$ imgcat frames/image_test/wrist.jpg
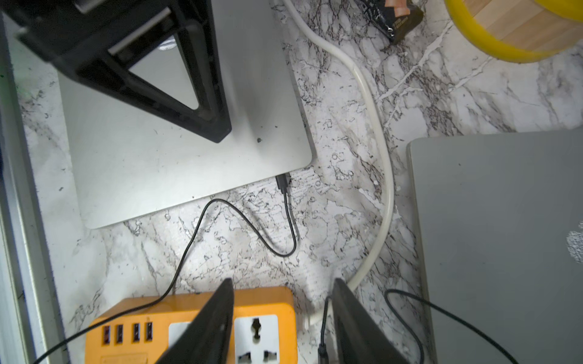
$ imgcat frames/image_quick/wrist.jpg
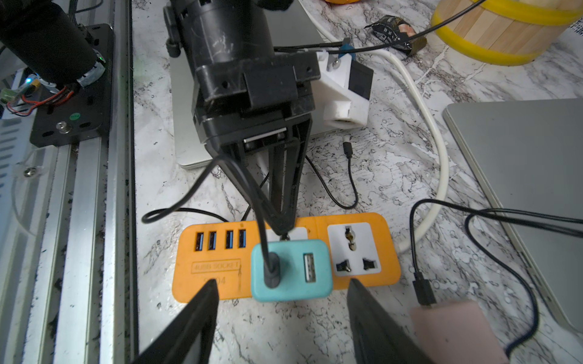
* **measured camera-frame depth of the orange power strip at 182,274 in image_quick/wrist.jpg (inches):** 5.5
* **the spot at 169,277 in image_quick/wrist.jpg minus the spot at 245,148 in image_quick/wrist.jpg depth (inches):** 1.7
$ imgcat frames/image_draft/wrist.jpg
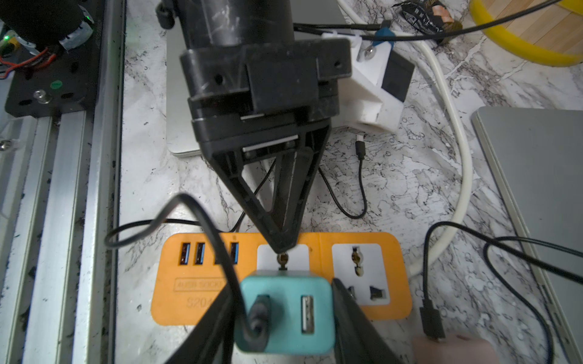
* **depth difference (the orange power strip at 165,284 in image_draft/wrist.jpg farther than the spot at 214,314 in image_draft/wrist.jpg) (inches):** 2.0
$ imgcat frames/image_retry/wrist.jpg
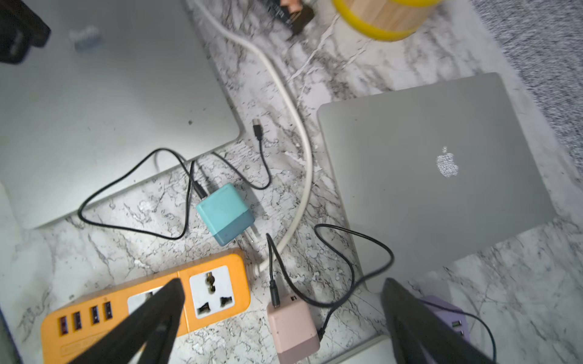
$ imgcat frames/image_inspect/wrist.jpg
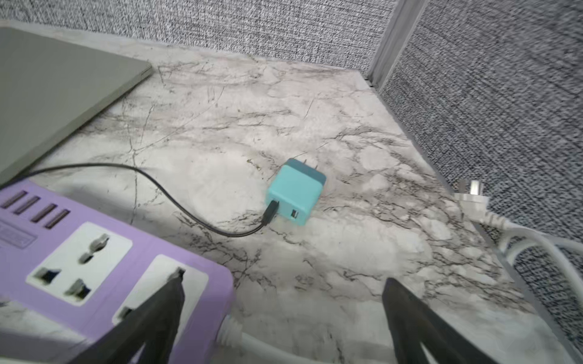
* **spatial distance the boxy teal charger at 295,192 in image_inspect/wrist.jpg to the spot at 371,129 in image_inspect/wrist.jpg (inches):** 7.9
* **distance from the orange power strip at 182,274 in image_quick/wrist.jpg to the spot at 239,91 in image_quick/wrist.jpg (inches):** 4.6
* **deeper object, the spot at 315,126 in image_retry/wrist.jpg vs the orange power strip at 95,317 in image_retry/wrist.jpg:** spot at 315,126 in image_retry/wrist.jpg
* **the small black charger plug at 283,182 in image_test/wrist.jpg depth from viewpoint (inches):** 7.5
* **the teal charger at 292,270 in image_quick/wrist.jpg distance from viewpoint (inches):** 3.9
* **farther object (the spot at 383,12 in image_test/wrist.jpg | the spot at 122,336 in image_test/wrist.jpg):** spot at 383,12 in image_test/wrist.jpg
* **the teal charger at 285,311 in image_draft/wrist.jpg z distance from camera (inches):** 3.2
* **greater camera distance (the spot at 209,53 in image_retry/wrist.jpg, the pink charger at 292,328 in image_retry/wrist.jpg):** spot at 209,53 in image_retry/wrist.jpg
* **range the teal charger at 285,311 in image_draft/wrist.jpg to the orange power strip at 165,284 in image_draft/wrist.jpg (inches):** 3.3
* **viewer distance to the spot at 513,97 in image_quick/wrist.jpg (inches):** 10.7
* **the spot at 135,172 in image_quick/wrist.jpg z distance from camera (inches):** 8.1
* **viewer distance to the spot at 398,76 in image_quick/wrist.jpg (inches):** 11.1
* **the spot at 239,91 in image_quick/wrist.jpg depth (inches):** 3.8
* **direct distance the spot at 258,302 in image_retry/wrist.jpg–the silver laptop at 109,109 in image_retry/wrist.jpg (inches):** 9.4
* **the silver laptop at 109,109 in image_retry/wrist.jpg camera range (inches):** 8.1
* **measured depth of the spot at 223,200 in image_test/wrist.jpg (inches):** 7.1
